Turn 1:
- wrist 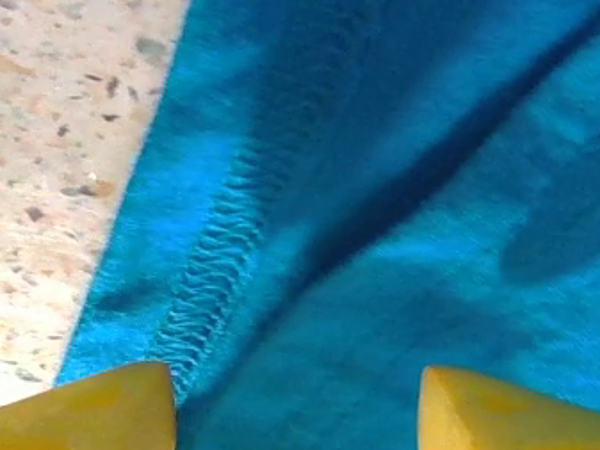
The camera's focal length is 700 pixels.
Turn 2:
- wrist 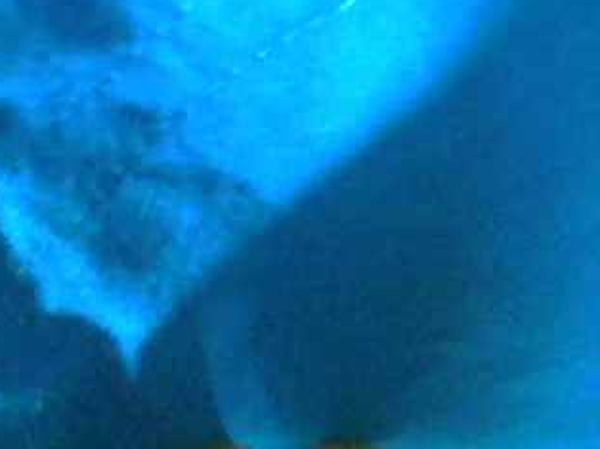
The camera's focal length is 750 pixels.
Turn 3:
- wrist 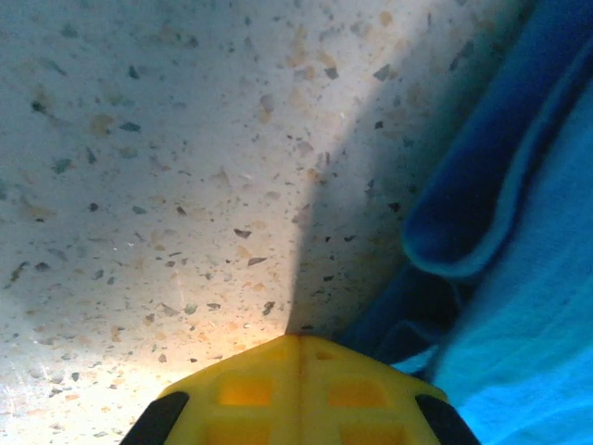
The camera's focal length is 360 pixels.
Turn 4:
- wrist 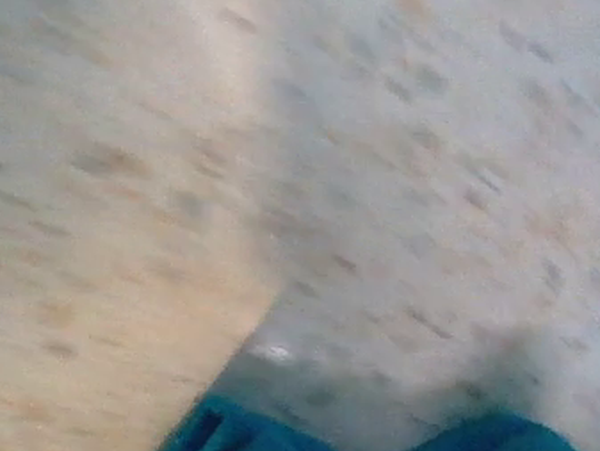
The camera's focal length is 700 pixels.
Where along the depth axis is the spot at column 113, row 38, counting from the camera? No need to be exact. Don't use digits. seven centimetres
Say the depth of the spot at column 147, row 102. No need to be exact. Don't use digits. seven centimetres
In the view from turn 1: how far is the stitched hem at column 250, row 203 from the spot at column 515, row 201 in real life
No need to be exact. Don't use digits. three centimetres
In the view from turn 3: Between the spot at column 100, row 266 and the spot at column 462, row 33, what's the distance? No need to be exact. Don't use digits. seven centimetres
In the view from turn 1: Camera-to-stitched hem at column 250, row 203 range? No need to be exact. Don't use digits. nine centimetres
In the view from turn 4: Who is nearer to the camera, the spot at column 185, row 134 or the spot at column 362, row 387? the spot at column 185, row 134
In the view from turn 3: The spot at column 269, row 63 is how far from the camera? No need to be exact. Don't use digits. five centimetres
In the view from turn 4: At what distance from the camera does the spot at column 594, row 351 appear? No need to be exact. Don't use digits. twelve centimetres
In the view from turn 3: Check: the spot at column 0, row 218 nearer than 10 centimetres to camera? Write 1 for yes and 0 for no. 1
